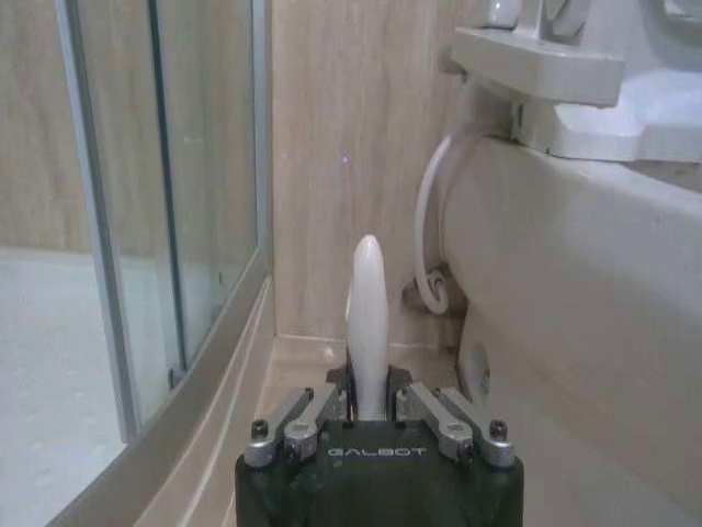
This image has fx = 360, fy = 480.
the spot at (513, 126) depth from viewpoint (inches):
18
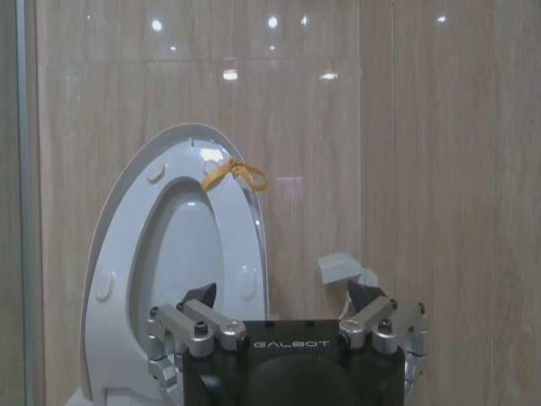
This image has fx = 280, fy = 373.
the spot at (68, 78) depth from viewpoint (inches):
35
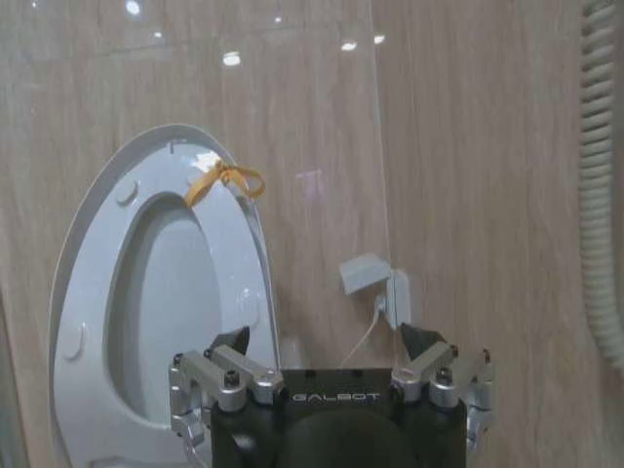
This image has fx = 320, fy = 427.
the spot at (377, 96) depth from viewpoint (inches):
33
